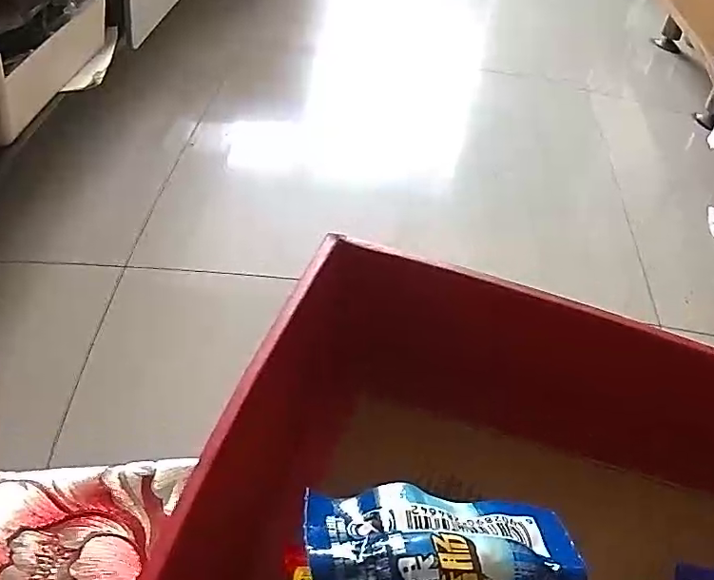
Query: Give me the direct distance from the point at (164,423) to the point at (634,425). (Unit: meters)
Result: 0.434 meters.
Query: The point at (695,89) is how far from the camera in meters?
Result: 1.244 meters.
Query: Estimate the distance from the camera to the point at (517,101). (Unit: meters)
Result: 1.069 meters.
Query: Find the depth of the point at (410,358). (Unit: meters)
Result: 0.260 meters.
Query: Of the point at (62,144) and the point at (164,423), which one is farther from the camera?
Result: The point at (62,144).
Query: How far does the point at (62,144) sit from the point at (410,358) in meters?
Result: 0.783 meters.
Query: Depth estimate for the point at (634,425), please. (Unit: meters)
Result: 0.245 meters.
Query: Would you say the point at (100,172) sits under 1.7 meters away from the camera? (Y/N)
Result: Y.
